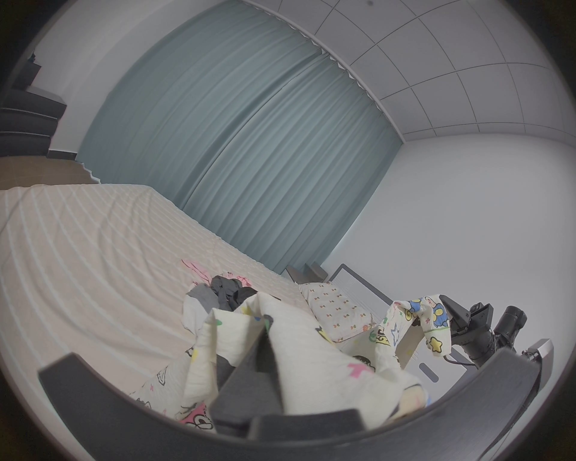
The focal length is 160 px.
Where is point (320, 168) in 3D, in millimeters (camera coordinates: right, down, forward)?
(365, -664, 1615)

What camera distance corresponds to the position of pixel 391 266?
1151 millimetres

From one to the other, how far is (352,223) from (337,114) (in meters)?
1.344

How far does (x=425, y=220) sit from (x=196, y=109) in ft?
7.704

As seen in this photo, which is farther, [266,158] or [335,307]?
[266,158]

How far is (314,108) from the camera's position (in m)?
1.418

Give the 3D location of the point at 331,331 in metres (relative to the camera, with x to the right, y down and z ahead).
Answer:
(0.286, 0.665, 0.875)

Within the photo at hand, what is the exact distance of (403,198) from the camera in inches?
56.28

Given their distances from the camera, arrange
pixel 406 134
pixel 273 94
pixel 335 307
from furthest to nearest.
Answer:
pixel 406 134, pixel 273 94, pixel 335 307

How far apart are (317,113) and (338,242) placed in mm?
1551

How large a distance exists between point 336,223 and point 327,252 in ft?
1.248

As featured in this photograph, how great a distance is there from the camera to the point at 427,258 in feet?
3.015

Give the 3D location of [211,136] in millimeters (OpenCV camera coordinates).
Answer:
(-711, -871, 1236)

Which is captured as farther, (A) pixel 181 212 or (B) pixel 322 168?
(B) pixel 322 168

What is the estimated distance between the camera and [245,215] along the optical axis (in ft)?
4.998

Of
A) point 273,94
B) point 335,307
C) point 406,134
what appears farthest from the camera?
point 406,134

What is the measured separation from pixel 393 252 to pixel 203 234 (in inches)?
62.26

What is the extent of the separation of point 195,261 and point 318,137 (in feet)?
5.319

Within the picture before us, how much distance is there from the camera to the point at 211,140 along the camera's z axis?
124.8cm

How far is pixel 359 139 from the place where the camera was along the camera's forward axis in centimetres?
165.0

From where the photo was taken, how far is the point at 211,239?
1105 millimetres

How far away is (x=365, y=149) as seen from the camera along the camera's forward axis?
1704mm
